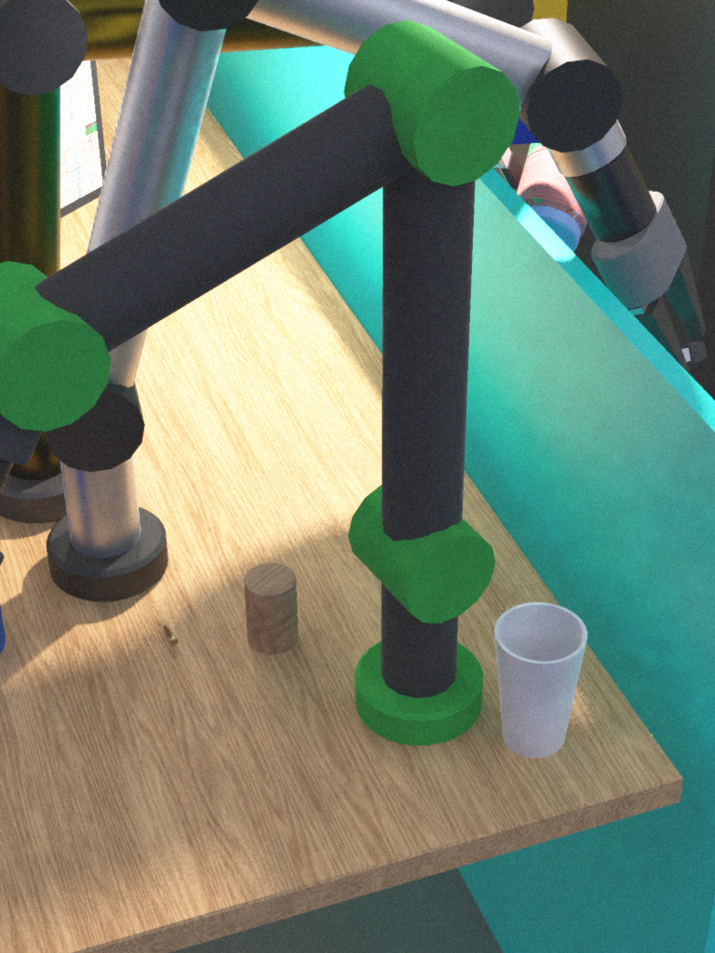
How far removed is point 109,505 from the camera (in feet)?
4.95

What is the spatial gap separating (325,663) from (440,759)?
0.15m

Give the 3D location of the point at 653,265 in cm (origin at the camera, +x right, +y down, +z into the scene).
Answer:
(25.0, -17.9, 149.9)

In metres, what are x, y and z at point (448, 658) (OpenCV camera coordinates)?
(0.071, 0.142, 1.382)

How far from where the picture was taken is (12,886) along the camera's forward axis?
1.29 meters

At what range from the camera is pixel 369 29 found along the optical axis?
1328 millimetres

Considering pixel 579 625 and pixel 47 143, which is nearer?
pixel 579 625

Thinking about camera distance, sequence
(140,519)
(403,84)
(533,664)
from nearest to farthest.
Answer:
(403,84)
(533,664)
(140,519)

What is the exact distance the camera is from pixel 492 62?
1385 mm

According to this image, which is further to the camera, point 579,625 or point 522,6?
point 522,6

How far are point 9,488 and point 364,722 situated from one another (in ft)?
1.40

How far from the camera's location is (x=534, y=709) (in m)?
1.35

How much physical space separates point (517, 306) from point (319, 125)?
1.700 ft

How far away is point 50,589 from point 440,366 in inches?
20.00

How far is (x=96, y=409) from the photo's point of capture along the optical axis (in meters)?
1.43

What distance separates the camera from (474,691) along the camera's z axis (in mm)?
1402

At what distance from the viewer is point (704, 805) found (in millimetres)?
1442

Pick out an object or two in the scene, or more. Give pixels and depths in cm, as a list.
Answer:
- cylinder [271, 608]: 145.7 cm
- plug [694, 352]: 158.6 cm
